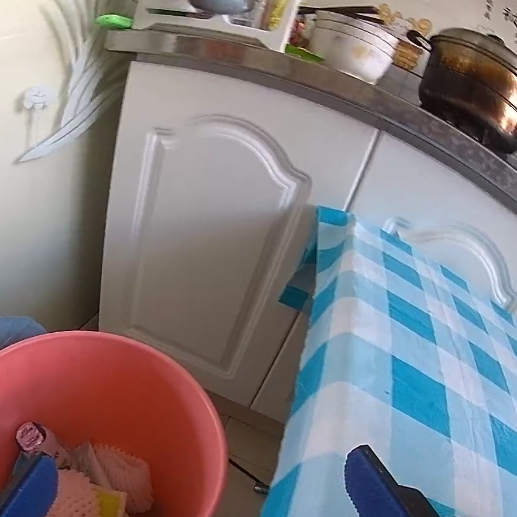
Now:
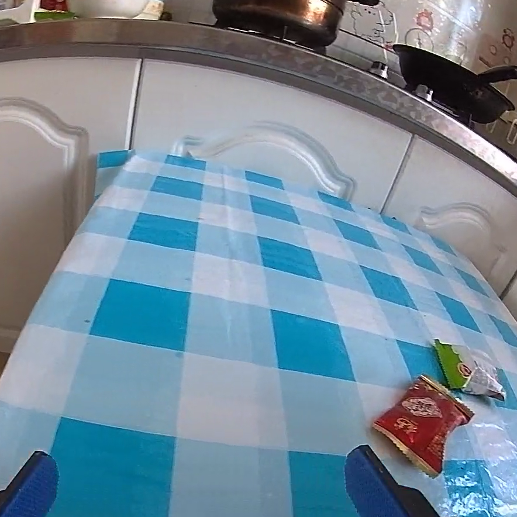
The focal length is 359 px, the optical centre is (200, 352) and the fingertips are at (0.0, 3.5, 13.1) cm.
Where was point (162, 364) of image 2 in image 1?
[441, 447]
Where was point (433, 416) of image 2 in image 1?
out of view
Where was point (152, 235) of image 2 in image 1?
[404, 318]
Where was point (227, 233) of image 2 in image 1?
[450, 332]
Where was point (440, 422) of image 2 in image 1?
out of view
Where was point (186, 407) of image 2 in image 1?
[458, 486]
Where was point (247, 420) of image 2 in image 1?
[485, 503]
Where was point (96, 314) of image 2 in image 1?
[392, 388]
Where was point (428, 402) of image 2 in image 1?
out of view
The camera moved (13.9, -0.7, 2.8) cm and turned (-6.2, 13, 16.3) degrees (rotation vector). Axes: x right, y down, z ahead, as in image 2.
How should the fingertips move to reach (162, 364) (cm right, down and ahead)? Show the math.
In image 1: (441, 447)
Lens distortion: too large to triangulate
Estimated depth ≈ 19.7 cm
Right of the camera = (x - centre x) · depth / focal length = (162 - 200) · 19.7 / 359 = -2.1 cm
Down from the camera = (y - centre y) · depth / focal length = (364 - 352) · 19.7 / 359 = 0.7 cm
Offset = (right, down, depth) - fingertips = (-2.1, 0.7, 19.7) - (0.0, 3.5, 13.1) = (-2.1, -2.8, 6.6) cm
Would closing now pinch that exact spot? no
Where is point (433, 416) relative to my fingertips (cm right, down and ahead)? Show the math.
In image 1: out of view, so can't triangulate
Estimated depth ≈ 18.8 cm
Right of the camera ≈ 14.6 cm
Down from the camera ≈ 4.0 cm
Offset = (right, down, depth) - fingertips = (14.6, 4.0, 18.8) - (0.0, 3.5, 13.1) = (14.6, 0.5, 5.7) cm
Would closing now pinch that exact spot? no
